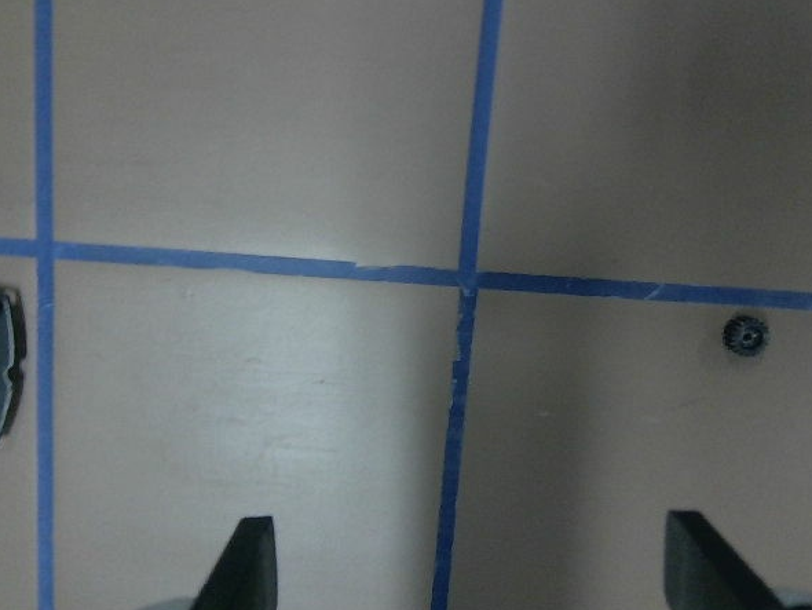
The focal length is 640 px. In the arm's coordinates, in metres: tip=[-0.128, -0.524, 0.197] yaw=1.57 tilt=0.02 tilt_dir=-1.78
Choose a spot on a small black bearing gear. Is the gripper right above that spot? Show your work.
Small black bearing gear: pixel (745, 336)
Spot straight below the gripper: (448, 360)
Error right in the image: about 0.163 m
Error up in the image: about 0.012 m
Image right, in the arm's axes = (cos(yaw), sin(yaw)) = (cos(1.57), sin(1.57)) = (0.001, 1.000)
Image up, in the arm's axes = (-sin(yaw), cos(yaw)) = (-1.000, 0.001)
Move = error right * image right + error up * image up = 0.163 * (0.001, 1.000) + 0.012 * (-1.000, 0.001) = (-0.012, 0.163) m
New position = tip + move = (-0.128, -0.524) + (-0.012, 0.163) = (-0.140, -0.361) m
Length of the move = sqrt((-0.012)^2 + 0.163^2) = 0.163 m
Lined up (within 0.02 m)? 0.163 >= 0.02, so no
